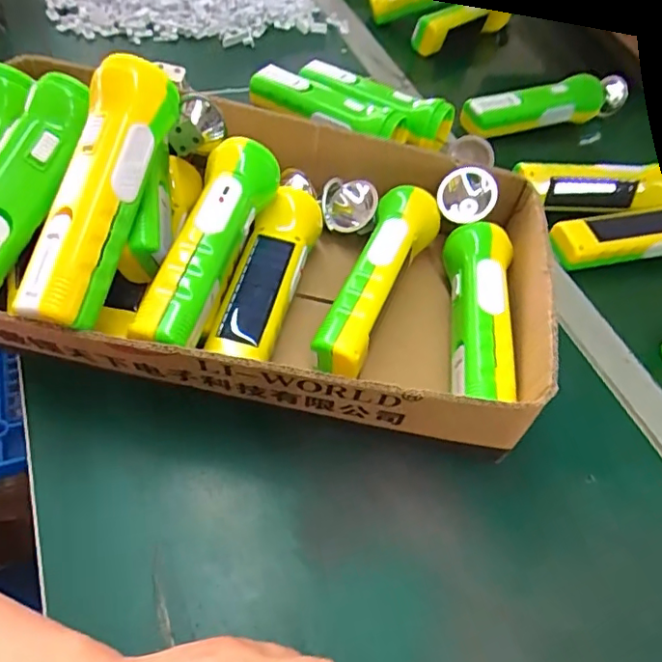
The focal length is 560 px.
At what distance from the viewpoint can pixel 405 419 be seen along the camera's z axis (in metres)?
0.335

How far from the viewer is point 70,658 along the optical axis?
23.0 cm

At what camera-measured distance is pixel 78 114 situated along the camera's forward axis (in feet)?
1.249

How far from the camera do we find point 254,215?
389mm

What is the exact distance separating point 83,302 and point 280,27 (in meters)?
0.556

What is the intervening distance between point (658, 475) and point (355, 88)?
1.430 ft

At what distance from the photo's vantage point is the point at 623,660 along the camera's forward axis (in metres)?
0.311

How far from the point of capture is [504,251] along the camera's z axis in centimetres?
42.3

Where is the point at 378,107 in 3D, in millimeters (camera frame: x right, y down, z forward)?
(45, -211, 532)

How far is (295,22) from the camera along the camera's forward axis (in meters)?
0.735

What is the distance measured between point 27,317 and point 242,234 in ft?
0.452

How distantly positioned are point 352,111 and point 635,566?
16.87 inches

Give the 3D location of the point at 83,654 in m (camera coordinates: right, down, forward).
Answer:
(-0.103, 0.134, 0.233)

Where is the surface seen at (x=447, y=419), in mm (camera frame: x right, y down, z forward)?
(68, 51, 327)

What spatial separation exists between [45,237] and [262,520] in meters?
0.202

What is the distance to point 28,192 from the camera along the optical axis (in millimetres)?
373

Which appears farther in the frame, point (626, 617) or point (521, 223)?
point (521, 223)

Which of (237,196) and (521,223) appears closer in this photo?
(237,196)

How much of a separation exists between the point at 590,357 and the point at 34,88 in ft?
1.467

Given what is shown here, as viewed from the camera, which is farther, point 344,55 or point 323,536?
point 344,55

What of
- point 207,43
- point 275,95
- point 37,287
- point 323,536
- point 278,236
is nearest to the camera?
point 37,287

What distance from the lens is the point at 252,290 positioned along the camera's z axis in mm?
384

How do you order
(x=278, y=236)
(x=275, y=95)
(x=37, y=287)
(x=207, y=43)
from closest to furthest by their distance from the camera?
1. (x=37, y=287)
2. (x=278, y=236)
3. (x=275, y=95)
4. (x=207, y=43)
